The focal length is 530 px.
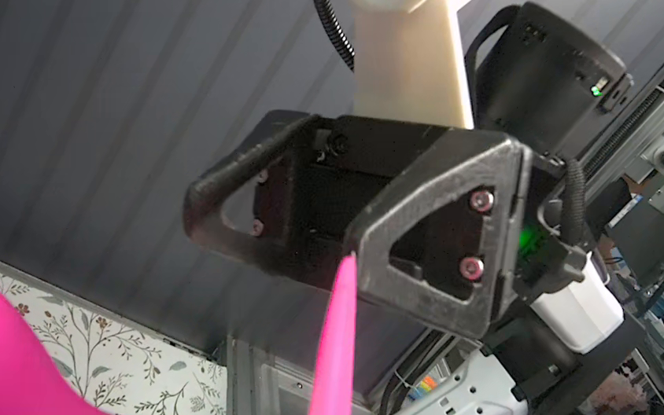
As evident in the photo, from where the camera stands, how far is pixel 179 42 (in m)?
0.594

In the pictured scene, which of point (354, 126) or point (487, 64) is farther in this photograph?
point (487, 64)

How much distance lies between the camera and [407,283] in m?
0.155

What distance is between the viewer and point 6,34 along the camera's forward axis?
559 mm

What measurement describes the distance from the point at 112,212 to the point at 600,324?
567 millimetres

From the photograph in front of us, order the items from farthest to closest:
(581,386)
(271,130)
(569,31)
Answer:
1. (581,386)
2. (569,31)
3. (271,130)

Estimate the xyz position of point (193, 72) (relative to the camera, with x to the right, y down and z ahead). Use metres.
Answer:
(-0.165, -0.150, 0.614)

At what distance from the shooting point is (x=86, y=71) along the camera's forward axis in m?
0.592

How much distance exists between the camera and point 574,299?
1.417ft

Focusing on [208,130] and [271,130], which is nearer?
[271,130]

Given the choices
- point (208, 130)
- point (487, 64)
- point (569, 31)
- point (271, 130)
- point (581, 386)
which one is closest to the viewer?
point (271, 130)

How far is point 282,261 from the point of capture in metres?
0.210

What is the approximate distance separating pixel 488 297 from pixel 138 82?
538 mm

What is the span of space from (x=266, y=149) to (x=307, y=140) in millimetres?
32

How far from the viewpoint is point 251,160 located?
0.179 m

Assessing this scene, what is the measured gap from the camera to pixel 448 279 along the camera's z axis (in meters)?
0.182

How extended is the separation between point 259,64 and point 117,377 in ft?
1.275

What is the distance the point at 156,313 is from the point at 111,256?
0.110 meters

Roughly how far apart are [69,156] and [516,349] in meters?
0.548

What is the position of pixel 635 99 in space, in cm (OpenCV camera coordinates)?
(40.4, -13.7, 73.3)

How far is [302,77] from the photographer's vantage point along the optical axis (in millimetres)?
639

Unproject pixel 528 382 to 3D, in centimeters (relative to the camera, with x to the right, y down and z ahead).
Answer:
(18.0, 15.1, 51.1)
